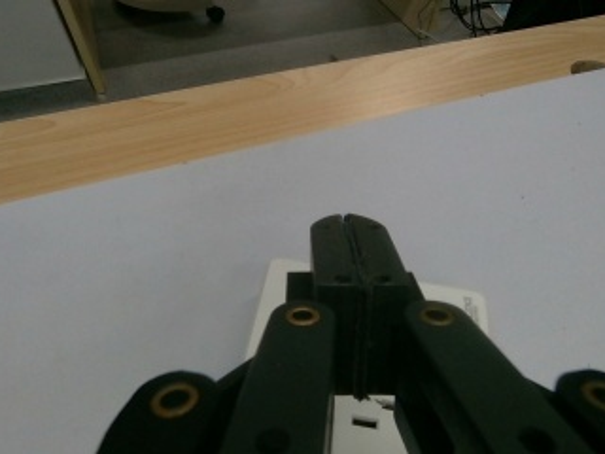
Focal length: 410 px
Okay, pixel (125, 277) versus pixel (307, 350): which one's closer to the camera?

pixel (307, 350)

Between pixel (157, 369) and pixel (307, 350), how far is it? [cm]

11.6 centimetres

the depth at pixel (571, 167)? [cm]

24.0 centimetres

